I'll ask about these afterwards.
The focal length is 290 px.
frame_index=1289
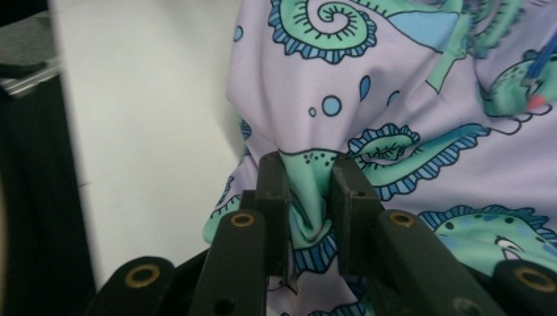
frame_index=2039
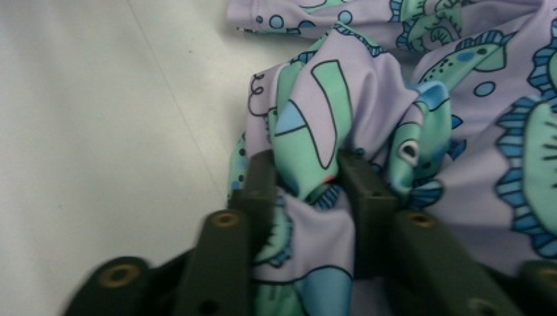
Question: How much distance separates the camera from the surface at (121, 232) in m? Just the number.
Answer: 0.108

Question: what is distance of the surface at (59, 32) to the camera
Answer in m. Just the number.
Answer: 0.130

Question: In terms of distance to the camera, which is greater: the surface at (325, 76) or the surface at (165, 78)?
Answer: surface at (165, 78)

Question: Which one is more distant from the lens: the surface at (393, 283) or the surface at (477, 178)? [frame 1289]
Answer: surface at (477, 178)

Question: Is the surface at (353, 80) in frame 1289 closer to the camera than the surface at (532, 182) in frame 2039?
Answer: Nope.

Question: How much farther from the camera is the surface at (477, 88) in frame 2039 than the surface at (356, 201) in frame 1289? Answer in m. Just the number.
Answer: 0.026

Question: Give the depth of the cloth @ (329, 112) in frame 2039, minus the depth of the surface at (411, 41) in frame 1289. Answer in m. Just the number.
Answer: -0.027

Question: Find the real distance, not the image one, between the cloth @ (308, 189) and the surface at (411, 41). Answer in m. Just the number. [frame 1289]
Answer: 0.069

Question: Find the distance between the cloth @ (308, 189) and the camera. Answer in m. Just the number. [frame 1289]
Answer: 0.087

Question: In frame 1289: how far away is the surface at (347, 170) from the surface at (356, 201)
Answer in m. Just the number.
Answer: 0.015

